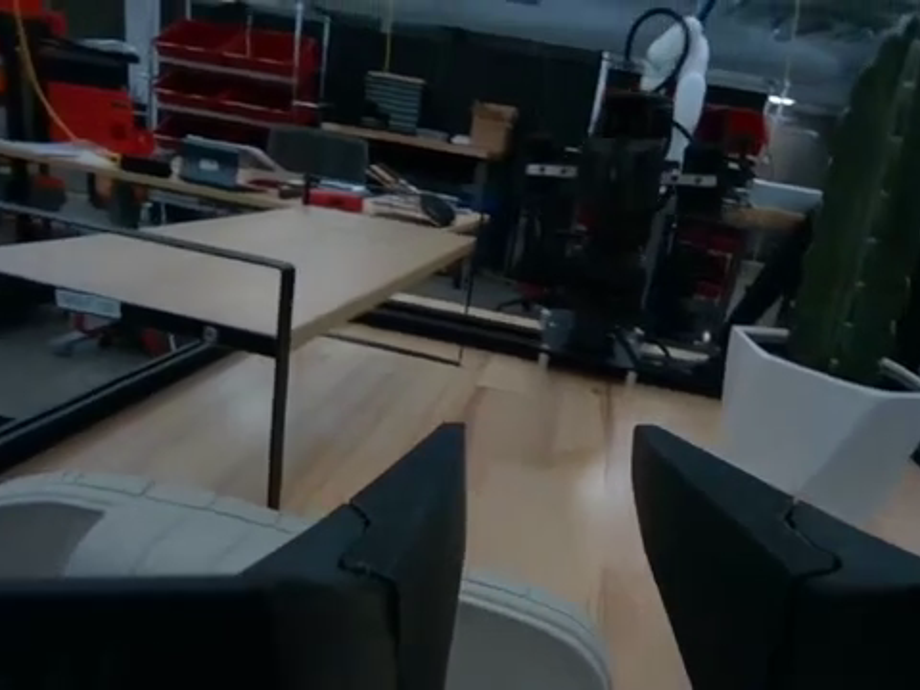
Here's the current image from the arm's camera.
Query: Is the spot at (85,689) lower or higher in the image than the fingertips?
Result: lower
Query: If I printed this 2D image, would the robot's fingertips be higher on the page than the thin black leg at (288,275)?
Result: no
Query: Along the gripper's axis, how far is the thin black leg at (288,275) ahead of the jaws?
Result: 7.0 in
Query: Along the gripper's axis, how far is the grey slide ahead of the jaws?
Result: 3.5 in
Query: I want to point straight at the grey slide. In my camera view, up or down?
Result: down
